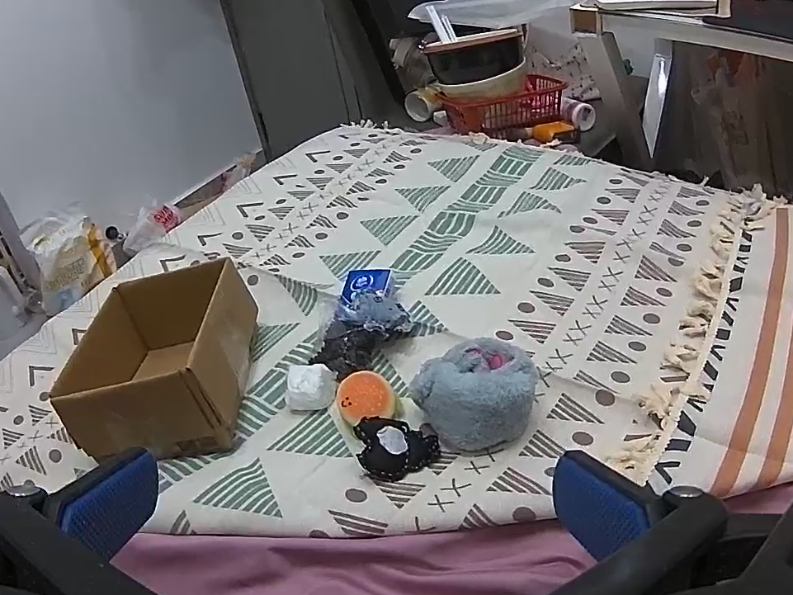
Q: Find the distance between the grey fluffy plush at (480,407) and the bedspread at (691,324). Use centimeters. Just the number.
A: 25
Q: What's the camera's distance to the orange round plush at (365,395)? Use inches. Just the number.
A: 21
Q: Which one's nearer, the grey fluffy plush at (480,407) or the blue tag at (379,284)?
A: grey fluffy plush
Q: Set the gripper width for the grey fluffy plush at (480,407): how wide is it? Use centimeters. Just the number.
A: 9
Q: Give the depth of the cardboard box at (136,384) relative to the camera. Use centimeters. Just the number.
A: 50
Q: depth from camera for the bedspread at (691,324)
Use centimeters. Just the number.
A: 53
